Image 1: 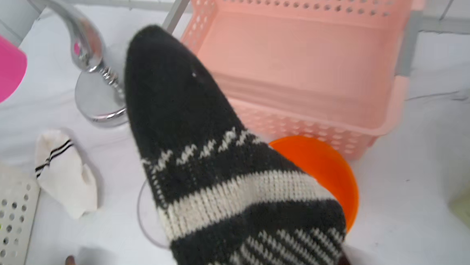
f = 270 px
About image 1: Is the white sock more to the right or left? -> left
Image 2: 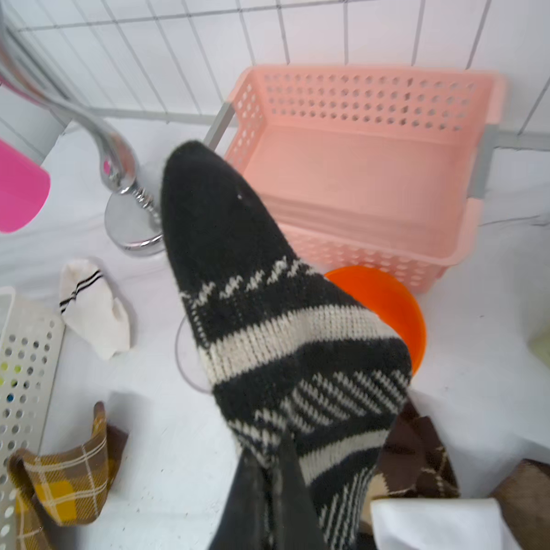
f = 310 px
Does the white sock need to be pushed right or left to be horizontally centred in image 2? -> right
